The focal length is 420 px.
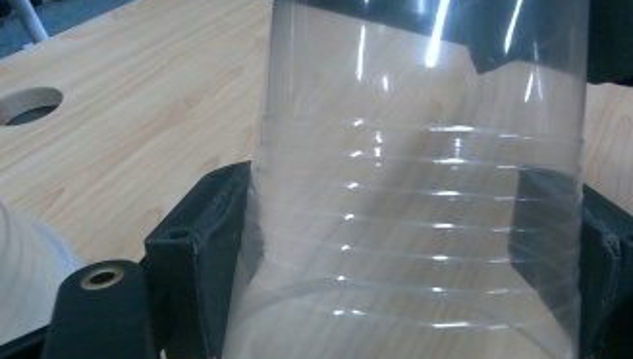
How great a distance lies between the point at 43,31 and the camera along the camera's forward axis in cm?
151.4

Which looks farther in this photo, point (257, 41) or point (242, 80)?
point (257, 41)

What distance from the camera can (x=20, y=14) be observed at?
1.455 m

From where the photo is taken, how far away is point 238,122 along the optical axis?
0.996 feet

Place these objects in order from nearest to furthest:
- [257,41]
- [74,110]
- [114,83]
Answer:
[74,110], [114,83], [257,41]

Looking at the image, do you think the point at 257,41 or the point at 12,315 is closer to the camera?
the point at 12,315

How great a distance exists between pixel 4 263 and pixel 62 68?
1.085ft

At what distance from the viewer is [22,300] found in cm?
9.6

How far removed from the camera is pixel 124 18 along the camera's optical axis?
0.433 metres

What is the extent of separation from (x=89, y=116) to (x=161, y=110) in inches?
2.00

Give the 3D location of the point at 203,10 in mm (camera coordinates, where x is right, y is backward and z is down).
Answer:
(-115, -439, -174)

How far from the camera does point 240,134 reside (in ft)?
0.964

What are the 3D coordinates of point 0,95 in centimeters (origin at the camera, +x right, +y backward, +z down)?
(-24.4, -34.3, -6.5)

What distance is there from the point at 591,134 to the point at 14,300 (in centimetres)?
31.9

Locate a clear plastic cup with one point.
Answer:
[421, 188]

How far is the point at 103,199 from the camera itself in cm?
25.6

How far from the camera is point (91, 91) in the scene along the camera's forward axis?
0.340m

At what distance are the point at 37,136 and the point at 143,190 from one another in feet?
0.346
